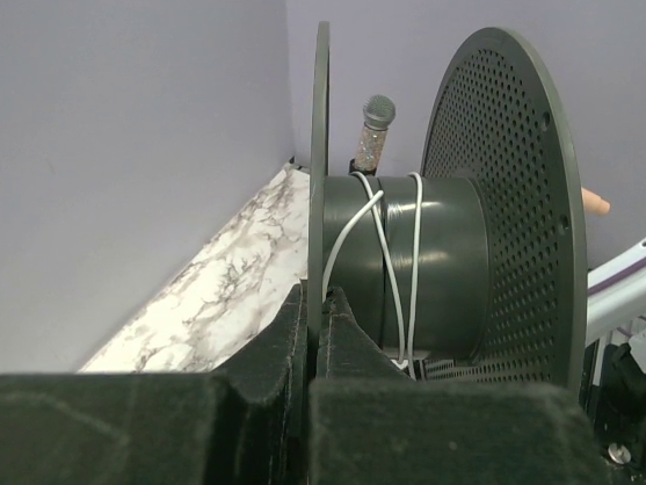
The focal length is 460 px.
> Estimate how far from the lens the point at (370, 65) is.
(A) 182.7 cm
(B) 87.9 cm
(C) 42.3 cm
(B) 87.9 cm
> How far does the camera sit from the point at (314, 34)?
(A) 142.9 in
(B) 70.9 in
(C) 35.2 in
(C) 35.2 in
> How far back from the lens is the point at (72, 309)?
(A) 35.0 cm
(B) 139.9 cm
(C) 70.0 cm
(C) 70.0 cm
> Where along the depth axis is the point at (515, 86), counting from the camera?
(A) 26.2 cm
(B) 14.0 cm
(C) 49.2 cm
(B) 14.0 cm
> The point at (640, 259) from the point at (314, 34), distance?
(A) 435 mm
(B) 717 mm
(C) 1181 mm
(B) 717 mm
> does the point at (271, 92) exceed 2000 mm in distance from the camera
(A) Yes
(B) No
(B) No
